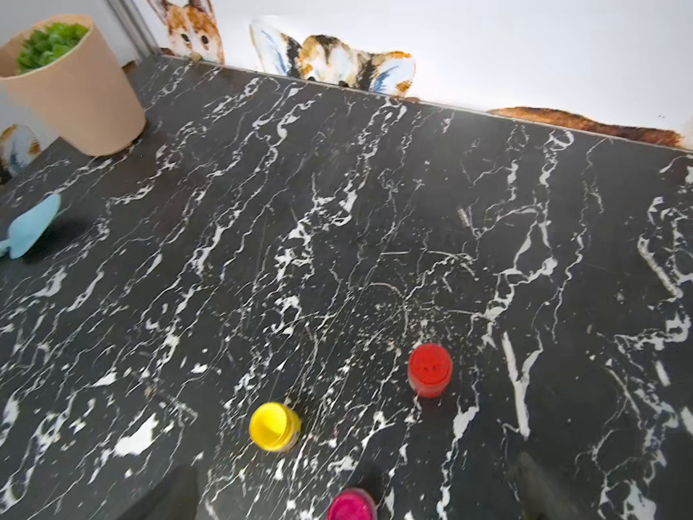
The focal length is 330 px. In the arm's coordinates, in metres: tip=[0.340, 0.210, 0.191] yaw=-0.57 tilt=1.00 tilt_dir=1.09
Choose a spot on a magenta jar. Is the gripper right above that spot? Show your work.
Magenta jar: pixel (351, 517)
Going straight down, the gripper lands at: (394, 491)
Gap right in the image ≈ -0.027 m
Gap up in the image ≈ -0.015 m
Image right, in the arm's axes = (cos(yaw), sin(yaw)) = (cos(-0.57), sin(-0.57)) = (0.842, -0.540)
Image up, in the arm's axes = (-sin(yaw), cos(yaw)) = (0.540, 0.842)
Move = gap right × image right + gap up × image up = -0.027 × (0.842, -0.540) + (-0.015) × (0.540, 0.842) = (-0.031, 0.002) m
Target = tip + move = (0.340, 0.210) + (-0.031, 0.002) = (0.309, 0.212) m
Distance to move = √((-0.031)² + 0.002²) = 0.031 m
Lined up (within 0.02 m)? 0.031 ≥ 0.02, so no
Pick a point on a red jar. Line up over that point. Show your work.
Red jar: pixel (430, 370)
Going straight down, the gripper lands at: (394, 491)
Gap right in the image ≈ 0.033 m
Gap up in the image ≈ 0.075 m
Image right, in the arm's axes = (cos(yaw), sin(yaw)) = (cos(-0.57), sin(-0.57)) = (0.842, -0.540)
Image up, in the arm's axes = (-sin(yaw), cos(yaw)) = (0.540, 0.842)
Move = gap right × image right + gap up × image up = 0.033 × (0.842, -0.540) + 0.075 × (0.540, 0.842) = (0.068, 0.045) m
Target = tip + move = (0.340, 0.210) + (0.068, 0.045) = (0.408, 0.255) m
Distance to move = √(0.068² + 0.045²) = 0.082 m
Lined up already (within 0.02 m)? 0.082 ≥ 0.02, so no
